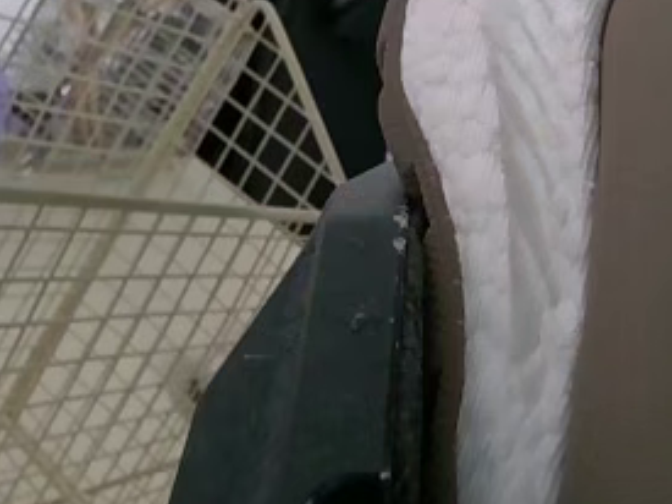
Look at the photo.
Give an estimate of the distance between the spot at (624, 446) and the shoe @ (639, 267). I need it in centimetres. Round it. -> 1
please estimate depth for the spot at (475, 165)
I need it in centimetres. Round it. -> 7
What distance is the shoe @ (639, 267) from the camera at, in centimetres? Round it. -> 6
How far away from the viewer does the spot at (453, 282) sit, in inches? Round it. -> 3
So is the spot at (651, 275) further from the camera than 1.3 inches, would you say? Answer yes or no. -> yes
